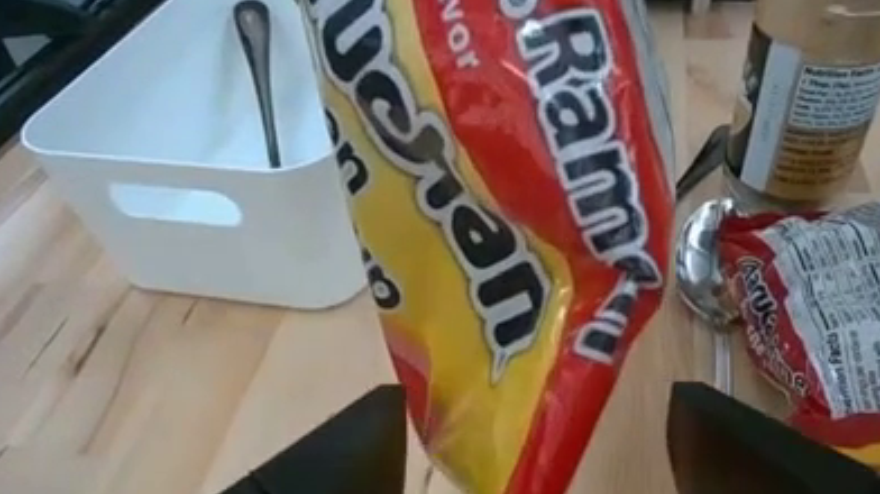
EE vertical move in image to aim at the packet at (495, 102) - up
pre-approach end effector alignment for the metal spoon at (250, 12) - left 14.5 centimetres and up 6.3 centimetres
TCP to the metal spoon at (250, 12) along tool axis - 34.7 centimetres
the white bin at (225, 227) from gripper fingertips - 21.7 centimetres
fingertip-to-packet at (495, 102) lateral offset - left 0.9 centimetres
the packet at (495, 102) distance from lens - 8.6 centimetres
